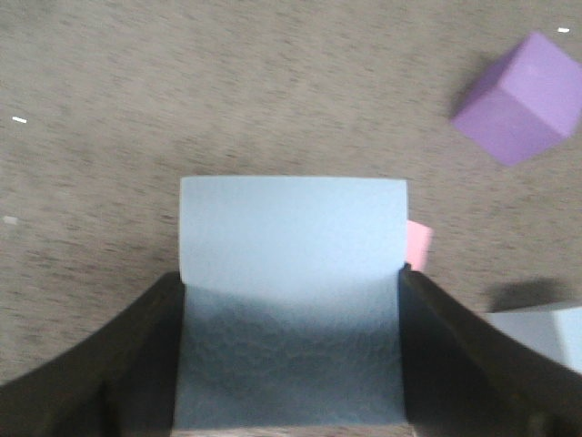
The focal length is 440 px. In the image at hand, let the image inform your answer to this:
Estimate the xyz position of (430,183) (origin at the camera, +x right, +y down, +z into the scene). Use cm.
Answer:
(9.8, -1.0, 31.5)

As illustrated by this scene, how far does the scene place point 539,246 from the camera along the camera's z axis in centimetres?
34.3

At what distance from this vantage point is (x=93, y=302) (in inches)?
8.50

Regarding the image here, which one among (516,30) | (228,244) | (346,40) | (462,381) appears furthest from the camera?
(516,30)

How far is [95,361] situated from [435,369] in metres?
0.064

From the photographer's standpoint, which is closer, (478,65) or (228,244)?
(228,244)

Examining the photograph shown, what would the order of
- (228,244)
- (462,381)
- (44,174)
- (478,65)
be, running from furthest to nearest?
(478,65), (44,174), (228,244), (462,381)

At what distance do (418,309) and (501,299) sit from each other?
25.2cm

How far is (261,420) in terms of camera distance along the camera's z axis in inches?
4.10

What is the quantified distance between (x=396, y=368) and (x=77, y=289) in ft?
0.545

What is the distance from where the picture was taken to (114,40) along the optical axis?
0.249m

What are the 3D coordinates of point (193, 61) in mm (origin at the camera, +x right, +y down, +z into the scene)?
(-58, -81, 264)

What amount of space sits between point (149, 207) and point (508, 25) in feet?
1.109

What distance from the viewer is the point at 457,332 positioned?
8.3cm

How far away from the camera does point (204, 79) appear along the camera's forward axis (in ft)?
0.869

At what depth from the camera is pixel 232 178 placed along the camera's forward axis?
4.37 inches

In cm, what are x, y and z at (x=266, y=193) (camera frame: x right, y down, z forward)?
(-0.6, -0.1, 11.2)

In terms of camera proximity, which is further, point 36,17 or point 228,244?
point 36,17

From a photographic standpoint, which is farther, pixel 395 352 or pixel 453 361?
pixel 395 352

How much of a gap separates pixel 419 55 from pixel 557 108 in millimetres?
102

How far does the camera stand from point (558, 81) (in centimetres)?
30.9

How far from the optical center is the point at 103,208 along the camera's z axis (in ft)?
0.746

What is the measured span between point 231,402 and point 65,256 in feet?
0.485
